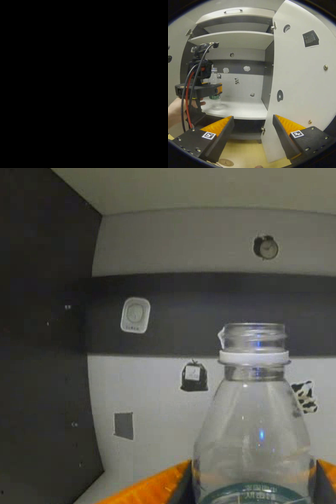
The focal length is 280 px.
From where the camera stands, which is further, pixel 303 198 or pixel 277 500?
pixel 303 198

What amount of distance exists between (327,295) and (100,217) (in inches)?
13.24

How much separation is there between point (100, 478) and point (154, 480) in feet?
0.92

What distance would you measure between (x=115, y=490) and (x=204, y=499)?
276 millimetres

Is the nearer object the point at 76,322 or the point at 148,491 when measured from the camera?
the point at 148,491

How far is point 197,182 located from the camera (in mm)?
273

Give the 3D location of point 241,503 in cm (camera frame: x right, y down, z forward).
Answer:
(2.7, 8.7, 9.9)

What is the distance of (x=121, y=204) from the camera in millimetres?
332

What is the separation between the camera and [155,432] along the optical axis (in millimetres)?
330

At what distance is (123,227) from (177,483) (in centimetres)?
34.0

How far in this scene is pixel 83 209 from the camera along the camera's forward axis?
31.1 cm

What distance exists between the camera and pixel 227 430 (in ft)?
0.36

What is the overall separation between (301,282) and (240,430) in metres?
0.26

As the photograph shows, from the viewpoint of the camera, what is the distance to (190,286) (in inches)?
12.63

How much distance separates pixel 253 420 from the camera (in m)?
0.10

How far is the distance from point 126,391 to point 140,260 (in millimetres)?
184

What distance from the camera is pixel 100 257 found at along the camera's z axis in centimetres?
35.0

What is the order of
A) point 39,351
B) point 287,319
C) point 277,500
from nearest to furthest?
point 277,500
point 39,351
point 287,319

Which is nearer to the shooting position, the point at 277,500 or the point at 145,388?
the point at 277,500

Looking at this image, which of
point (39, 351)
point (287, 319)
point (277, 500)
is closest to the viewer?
point (277, 500)

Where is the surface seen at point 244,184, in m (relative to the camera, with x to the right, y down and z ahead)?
(0.073, -0.202, 0.263)

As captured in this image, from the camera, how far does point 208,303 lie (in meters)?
0.32

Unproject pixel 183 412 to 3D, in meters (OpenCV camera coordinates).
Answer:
(0.016, 0.106, 0.322)
